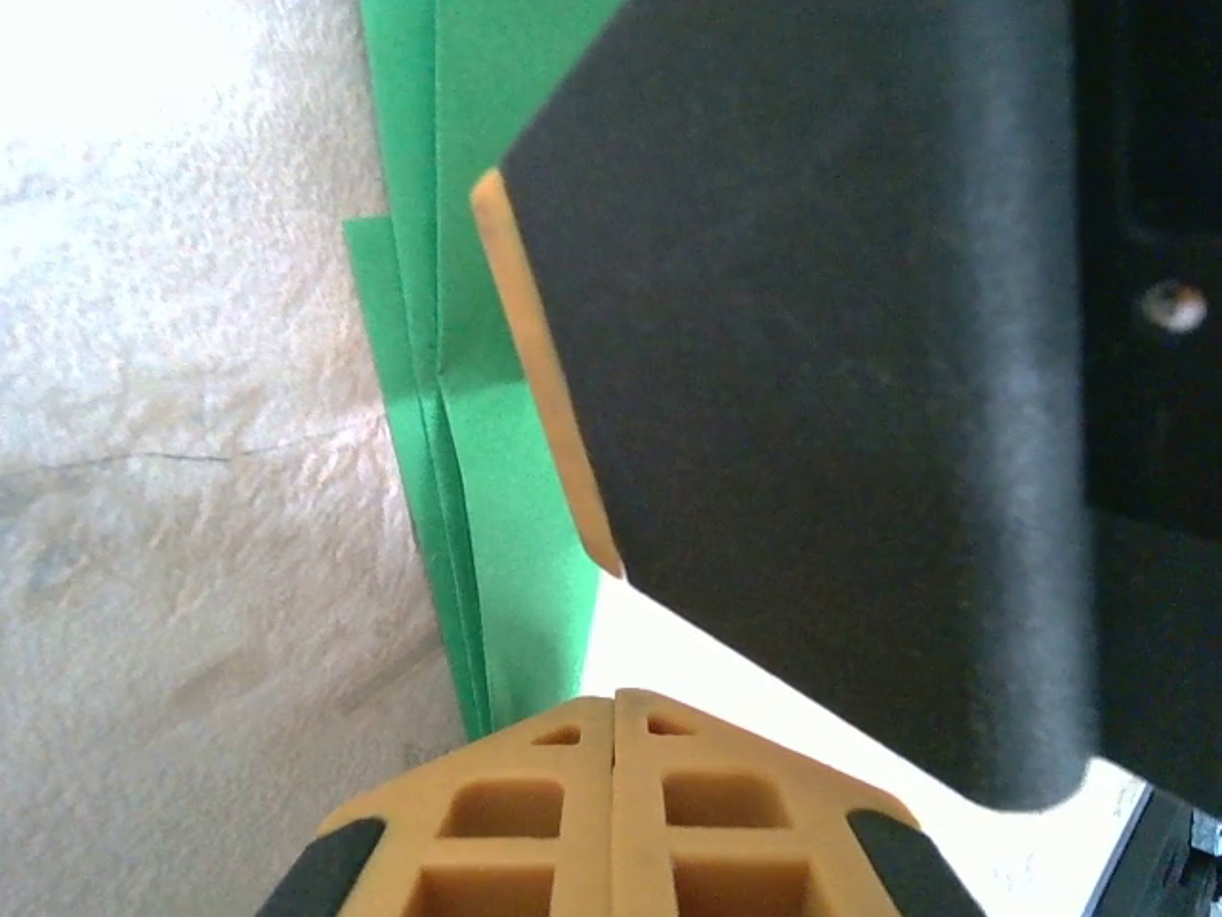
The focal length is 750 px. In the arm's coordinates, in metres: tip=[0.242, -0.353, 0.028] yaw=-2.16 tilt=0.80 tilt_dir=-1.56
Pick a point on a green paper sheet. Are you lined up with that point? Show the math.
Green paper sheet: at (461, 71)
Going straight down, the gripper lands at: (561, 703)
Gap right in the picture ≈ -0.018 m
Gap up in the picture ≈ 0.078 m
Picture right, in the arm's axes = (cos(yaw), sin(yaw)) = (cos(-2.16), sin(-2.16)) = (-0.556, -0.831)
Picture up, in the arm's axes = (-sin(yaw), cos(yaw)) = (0.831, -0.556)
Move = gap right * picture right + gap up * picture up = -0.018 * (-0.556, -0.831) + 0.078 * (0.831, -0.556) = (0.075, -0.028) m
New position = tip + move = (0.242, -0.353) + (0.075, -0.028) = (0.317, -0.381) m
Length of the move = sqrt(0.075^2 + (-0.028)^2) = 0.080 m
Lined up (within 0.02 m)? 0.080 >= 0.02, so no
